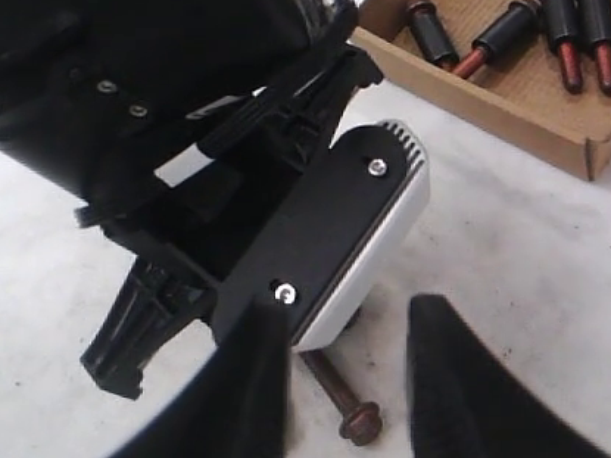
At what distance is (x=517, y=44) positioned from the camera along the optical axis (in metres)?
0.390

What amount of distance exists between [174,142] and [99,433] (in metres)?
0.218

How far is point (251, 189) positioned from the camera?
24.0cm

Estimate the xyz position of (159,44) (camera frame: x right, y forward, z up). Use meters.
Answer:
(-0.038, 0.189, 0.049)

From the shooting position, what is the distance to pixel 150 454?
0.077 m

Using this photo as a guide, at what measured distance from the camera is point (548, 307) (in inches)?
13.07

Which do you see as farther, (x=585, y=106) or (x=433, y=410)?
(x=585, y=106)

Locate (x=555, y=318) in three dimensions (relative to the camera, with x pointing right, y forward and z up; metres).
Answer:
(0.114, 0.329, -0.041)

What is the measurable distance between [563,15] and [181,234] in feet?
0.835

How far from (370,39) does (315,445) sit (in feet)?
0.678

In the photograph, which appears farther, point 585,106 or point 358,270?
point 585,106

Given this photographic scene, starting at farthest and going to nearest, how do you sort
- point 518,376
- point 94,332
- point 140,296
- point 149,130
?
point 94,332 → point 518,376 → point 140,296 → point 149,130

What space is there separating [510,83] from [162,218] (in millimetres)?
234

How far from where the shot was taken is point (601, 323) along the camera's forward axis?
0.321 metres

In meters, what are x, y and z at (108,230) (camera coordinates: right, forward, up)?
(-0.062, 0.233, 0.000)

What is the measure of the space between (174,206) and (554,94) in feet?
0.771

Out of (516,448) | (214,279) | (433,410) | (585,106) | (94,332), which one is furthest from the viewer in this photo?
(94,332)

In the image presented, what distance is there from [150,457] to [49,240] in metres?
0.397

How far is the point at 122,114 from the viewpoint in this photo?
0.674ft

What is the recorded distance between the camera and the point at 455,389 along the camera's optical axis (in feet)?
0.290

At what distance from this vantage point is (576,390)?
1.028 feet

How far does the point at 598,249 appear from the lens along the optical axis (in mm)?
335
